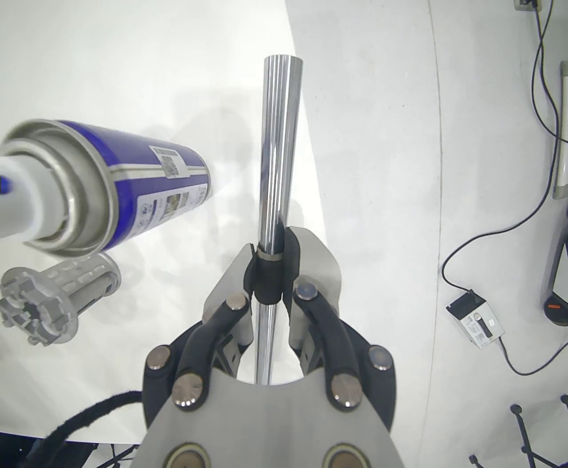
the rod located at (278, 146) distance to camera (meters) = 0.094
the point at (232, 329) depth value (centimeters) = 7.7
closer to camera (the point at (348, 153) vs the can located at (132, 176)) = can located at (132, 176)
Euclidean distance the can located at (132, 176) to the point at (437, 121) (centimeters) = 95.6
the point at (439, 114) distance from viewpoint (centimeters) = 69.1
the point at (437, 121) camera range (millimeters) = 698
